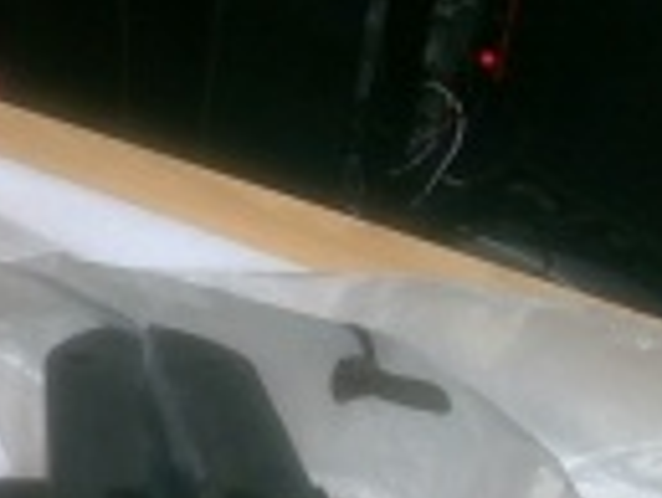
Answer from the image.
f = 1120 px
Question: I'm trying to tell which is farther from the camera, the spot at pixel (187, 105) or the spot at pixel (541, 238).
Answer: The spot at pixel (541, 238).

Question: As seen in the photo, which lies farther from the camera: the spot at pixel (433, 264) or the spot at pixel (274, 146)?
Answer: The spot at pixel (274, 146).

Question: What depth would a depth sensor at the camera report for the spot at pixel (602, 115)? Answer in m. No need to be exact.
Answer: 1.9 meters.

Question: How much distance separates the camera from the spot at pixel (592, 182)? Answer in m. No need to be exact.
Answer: 2.0 meters.

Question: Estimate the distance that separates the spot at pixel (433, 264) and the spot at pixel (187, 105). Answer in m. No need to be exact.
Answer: 1.3 meters.

